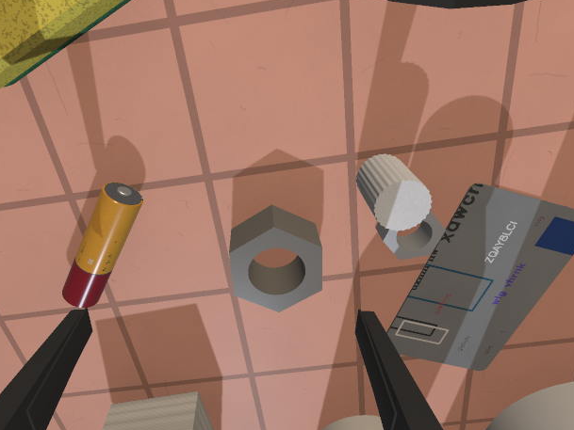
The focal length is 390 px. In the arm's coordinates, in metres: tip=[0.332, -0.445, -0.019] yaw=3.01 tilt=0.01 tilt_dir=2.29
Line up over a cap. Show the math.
Cap: at (393, 192)
Going straight down, the gripper lands at: (228, 260)
Offset right in the image ≈ 0.051 m
Offset up in the image ≈ 0.040 m
Image right, in the arm's axes = (cos(yaw), sin(yaw)) = (cos(3.01), sin(3.01)) = (-0.991, 0.131)
Image up, in the arm's axes = (-sin(yaw), cos(yaw)) = (-0.131, -0.991)
Move = offset right · image right + offset up · image up = 0.051 · (-0.991, 0.131) + 0.040 · (-0.131, -0.991) = (-0.056, -0.033) m
New position = tip + move = (0.332, -0.445) + (-0.056, -0.033) = (0.276, -0.478) m
Distance to move = √((-0.056)² + (-0.033)²) = 0.065 m
Lined up before moving (within 0.02 m)? 0.065 ≥ 0.02, so no
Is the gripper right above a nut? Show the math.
Nut: at (275, 279)
Going straight down, the gripper lands at: (228, 260)
Offset right in the image ≈ 0.019 m
Offset up in the image ≈ -0.004 m
Image right, in the arm's axes = (cos(yaw), sin(yaw)) = (cos(3.01), sin(3.01)) = (-0.991, 0.131)
Image up, in the arm's axes = (-sin(yaw), cos(yaw)) = (-0.131, -0.991)
Move = offset right · image right + offset up · image up = 0.019 · (-0.991, 0.131) + (-0.004) · (-0.131, -0.991) = (-0.018, 0.006) m
New position = tip + move = (0.332, -0.445) + (-0.018, 0.006) = (0.314, -0.439) m
Distance to move = √((-0.018)² + 0.006²) = 0.019 m
Lined up (within 0.02 m)? 0.019 < 0.02, so yes
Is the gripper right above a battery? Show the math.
Battery: at (102, 244)
Going straight down, the gripper lands at: (228, 260)
Offset right in the image ≈ -0.043 m
Offset up in the image ≈ 0.017 m
Image right, in the arm's axes = (cos(yaw), sin(yaw)) = (cos(3.01), sin(3.01)) = (-0.991, 0.131)
Image up, in the arm's axes = (-sin(yaw), cos(yaw)) = (-0.131, -0.991)
Move = offset right · image right + offset up · image up = -0.043 · (-0.991, 0.131) + 0.017 · (-0.131, -0.991) = (0.040, -0.022) m
New position = tip + move = (0.332, -0.445) + (0.040, -0.022) = (0.372, -0.467) m
Distance to move = √(0.040² + (-0.022)²) = 0.046 m
Lined up (within 0.02 m)? 0.046 ≥ 0.02, so no
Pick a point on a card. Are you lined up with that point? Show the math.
Card: at (486, 276)
Going straight down, the gripper lands at: (228, 260)
Offset right in the image ≈ 0.105 m
Offset up in the image ≈ -0.007 m
Image right, in the arm's axes = (cos(yaw), sin(yaw)) = (cos(3.01), sin(3.01)) = (-0.991, 0.131)
Image up, in the arm's axes = (-sin(yaw), cos(yaw)) = (-0.131, -0.991)
Move = offset right · image right + offset up · image up = 0.105 · (-0.991, 0.131) + (-0.007) · (-0.131, -0.991) = (-0.103, 0.021) m
New position = tip + move = (0.332, -0.445) + (-0.103, 0.021) = (0.229, -0.424) m
Distance to move = √((-0.103)² + 0.021²) = 0.105 m
Lined up (within 0.02 m)? 0.105 ≥ 0.02, so no
